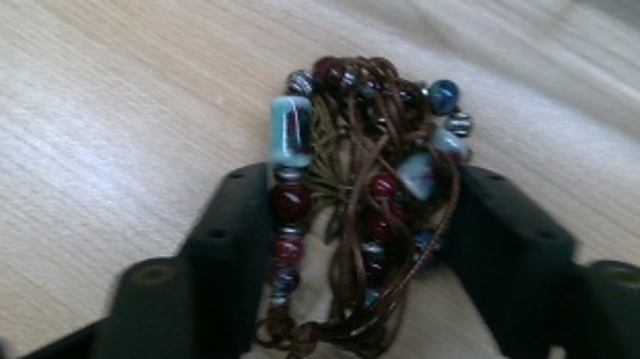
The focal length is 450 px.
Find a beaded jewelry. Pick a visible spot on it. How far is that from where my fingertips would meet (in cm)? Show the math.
Where the fingertips would meet: pixel (358, 208), depth ≈ 11.2 cm
Beaded jewelry: pixel (368, 158), depth ≈ 8.7 cm
Ahead = object depth − fingertip depth = 8.7 − 11.2 = -2.5 cm
Right of the fingertips ≈ 0.0 cm
Down from the fingertips ≈ -1.1 cm
Distance = √(ahead² + right² + down²) = √((-2.5)² + 0.0² + (-1.1)²) = 2.7 cm
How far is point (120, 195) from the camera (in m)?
0.110
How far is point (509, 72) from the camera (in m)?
0.109
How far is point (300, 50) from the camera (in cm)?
10.9
